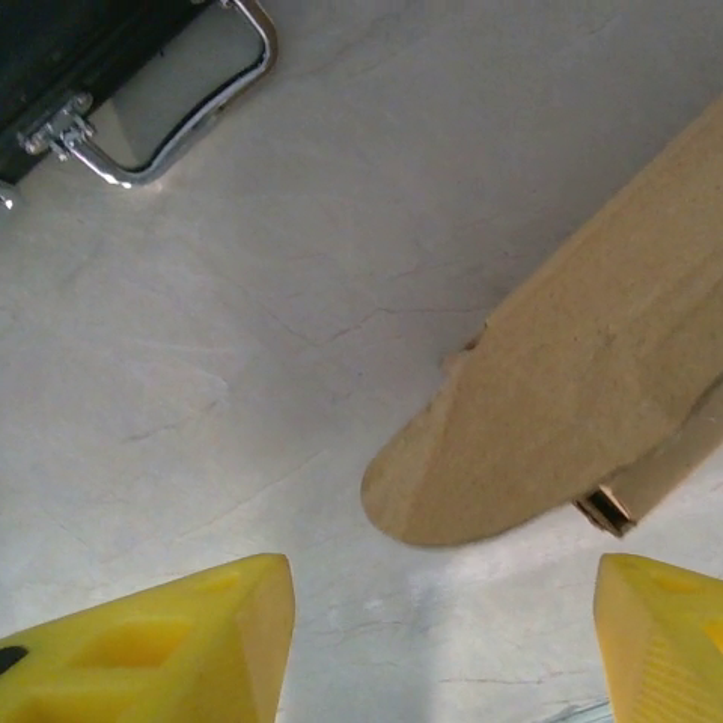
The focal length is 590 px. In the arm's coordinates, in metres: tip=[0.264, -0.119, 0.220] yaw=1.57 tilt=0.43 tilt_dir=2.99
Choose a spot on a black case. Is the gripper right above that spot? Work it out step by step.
Black case: at (41, 47)
Going straight down, the gripper lands at: (414, 422)
Error right in the picture ≈ -0.139 m
Error up in the picture ≈ 0.150 m
Picture right, in the arm's axes = (cos(yaw), sin(yaw)) = (cos(1.57), sin(1.57)) = (0.001, 1.000)
Picture up, in the arm's axes = (-sin(yaw), cos(yaw)) = (-1.000, 0.001)
Move = error right × picture right + error up × picture up = -0.139 × (0.001, 1.000) + 0.150 × (-1.000, 0.001) = (-0.150, -0.139) m
New position = tip + move = (0.264, -0.119) + (-0.150, -0.139) = (0.114, -0.258) m
Distance to move = √((-0.150)² + (-0.139)²) = 0.205 m
Lined up (within 0.02 m)? 0.205 ≥ 0.02, so no
